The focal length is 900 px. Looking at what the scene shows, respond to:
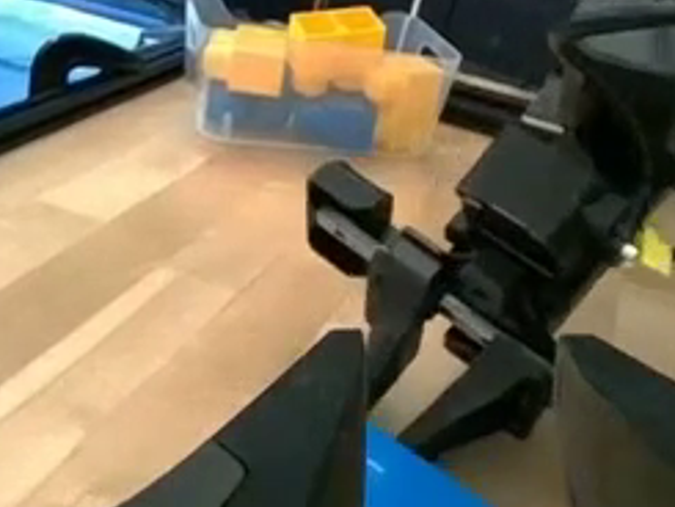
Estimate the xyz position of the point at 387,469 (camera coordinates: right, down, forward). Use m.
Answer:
(0.018, 0.076, 0.315)

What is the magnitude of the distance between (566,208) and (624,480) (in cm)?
25.2

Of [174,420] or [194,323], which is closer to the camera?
[174,420]

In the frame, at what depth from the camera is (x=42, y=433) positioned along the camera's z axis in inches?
13.72

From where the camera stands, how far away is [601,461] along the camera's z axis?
88mm

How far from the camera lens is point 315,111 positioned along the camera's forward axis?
647 mm

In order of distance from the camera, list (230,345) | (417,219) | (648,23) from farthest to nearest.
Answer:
(417,219) → (230,345) → (648,23)

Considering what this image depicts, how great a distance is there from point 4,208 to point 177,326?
0.476 feet

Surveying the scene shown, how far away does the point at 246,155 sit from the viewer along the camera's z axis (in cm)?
62.9

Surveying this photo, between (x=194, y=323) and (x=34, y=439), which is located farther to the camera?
(x=194, y=323)

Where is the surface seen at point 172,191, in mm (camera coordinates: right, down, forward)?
(-103, -39, 559)

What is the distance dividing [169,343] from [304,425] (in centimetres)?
34.7

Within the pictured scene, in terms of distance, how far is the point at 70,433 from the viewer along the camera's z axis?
351 millimetres

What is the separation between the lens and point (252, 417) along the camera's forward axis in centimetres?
8.1

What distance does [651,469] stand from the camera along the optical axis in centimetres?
7.6

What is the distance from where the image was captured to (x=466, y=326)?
0.37m

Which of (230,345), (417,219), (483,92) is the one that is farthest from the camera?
(483,92)

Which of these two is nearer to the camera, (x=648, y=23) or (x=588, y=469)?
(x=588, y=469)

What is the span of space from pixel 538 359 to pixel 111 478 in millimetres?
166

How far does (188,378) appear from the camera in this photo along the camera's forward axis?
394 millimetres

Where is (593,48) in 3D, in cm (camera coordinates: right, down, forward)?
(9.8, -7.9, 33.6)

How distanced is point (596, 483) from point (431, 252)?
285mm

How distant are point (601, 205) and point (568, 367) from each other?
245 mm
